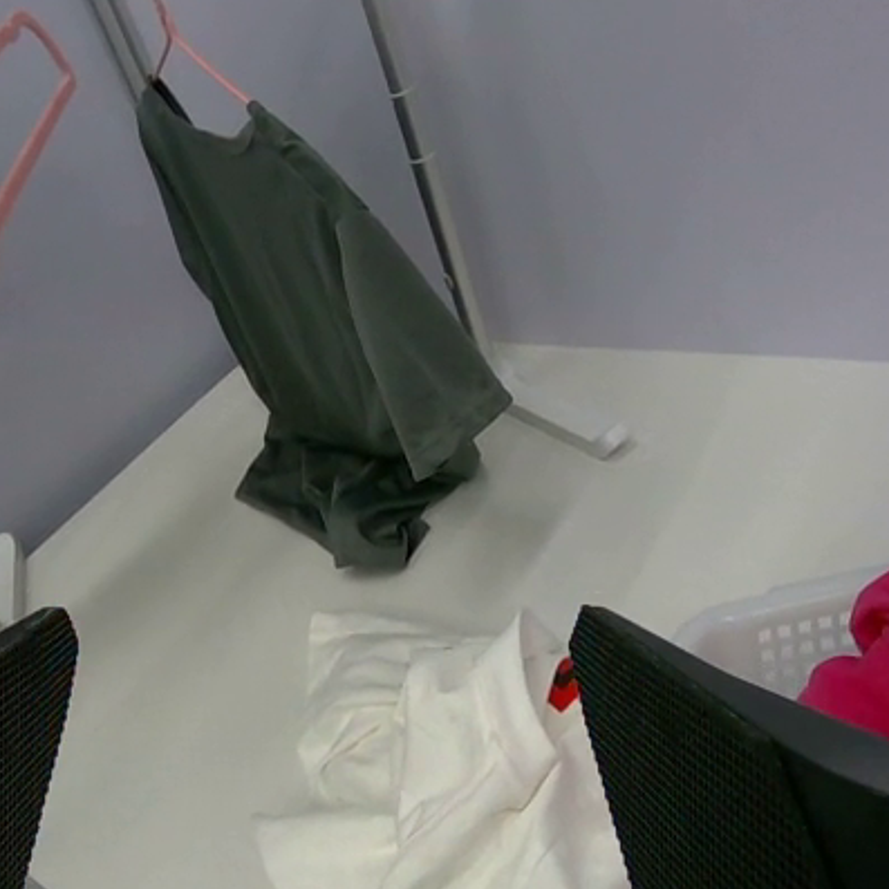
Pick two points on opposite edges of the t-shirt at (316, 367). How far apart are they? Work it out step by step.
Real size ~ 42.4 cm
Endpoints: (144, 147), (426, 507)
Size in pixels = sqrt((426 - 144)**2 + (507 - 147)**2) = 457 px
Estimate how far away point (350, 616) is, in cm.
69.8
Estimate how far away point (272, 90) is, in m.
0.927
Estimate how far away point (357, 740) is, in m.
0.589
